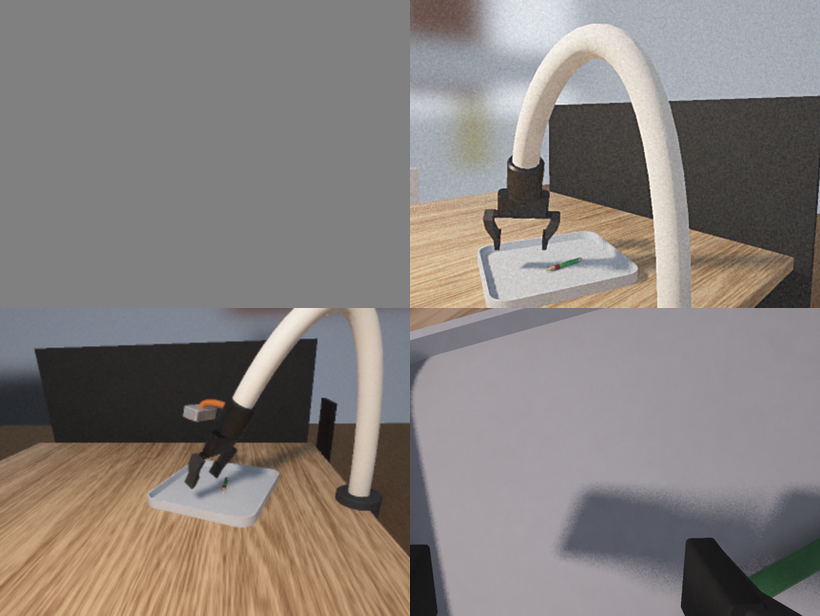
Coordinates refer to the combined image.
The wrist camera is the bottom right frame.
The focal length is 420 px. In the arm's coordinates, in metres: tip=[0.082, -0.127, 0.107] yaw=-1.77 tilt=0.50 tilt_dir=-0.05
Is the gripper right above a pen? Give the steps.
Pen: pixel (792, 568)
Where the gripper would land: (567, 567)
Error right in the picture ≈ 0.087 m
Error up in the picture ≈ -0.001 m
Picture right, in the arm's axes = (cos(yaw), sin(yaw)) = (cos(-1.77), sin(-1.77)) = (-0.198, -0.980)
Picture up, in the arm's axes = (-sin(yaw), cos(yaw)) = (0.980, -0.198)
Move = error right * picture right + error up * picture up = 0.087 * (-0.198, -0.980) + (-0.001) * (0.980, -0.198) = (-0.018, -0.085) m
Goal = tip + move = (0.082, -0.127) + (-0.018, -0.085) = (0.064, -0.212) m
Length of the move = sqrt((-0.018)^2 + (-0.085)^2) = 0.087 m
Lined up (within 0.02 m)? 0.087 >= 0.02, so no
